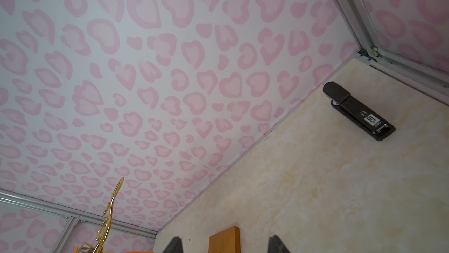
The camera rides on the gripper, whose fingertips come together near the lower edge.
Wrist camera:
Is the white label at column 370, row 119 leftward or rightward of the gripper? right
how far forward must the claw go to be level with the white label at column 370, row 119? 23.8 cm
